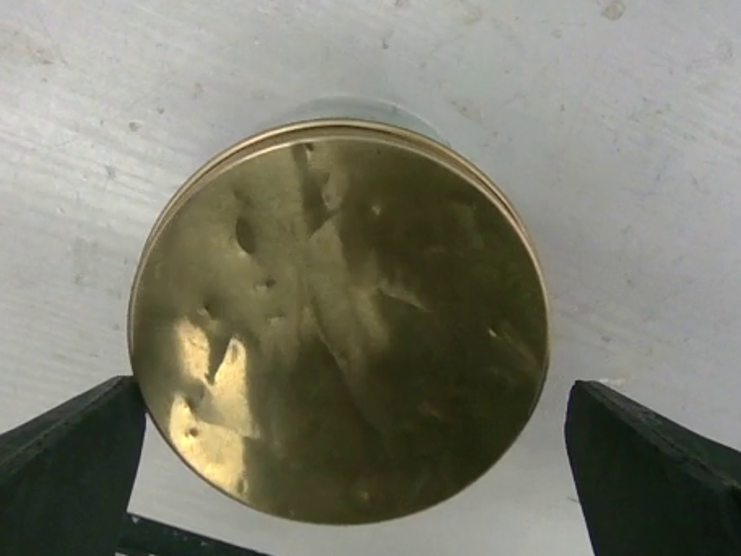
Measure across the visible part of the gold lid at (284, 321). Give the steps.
Physical size: about 7.9 cm
Opposite edges: (129, 321), (546, 321)
Size in pixels = 546 - 129 = 417 px
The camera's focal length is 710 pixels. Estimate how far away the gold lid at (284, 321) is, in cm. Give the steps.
Depth = focal length * physical size / size in pixels = 710 * 7.9 / 417 = 13.5 cm
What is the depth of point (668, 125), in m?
0.191
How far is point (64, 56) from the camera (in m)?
0.178
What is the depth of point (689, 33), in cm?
18.2
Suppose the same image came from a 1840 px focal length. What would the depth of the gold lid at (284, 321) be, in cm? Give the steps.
Depth = focal length * physical size / size in pixels = 1840 * 7.9 / 417 = 34.9 cm
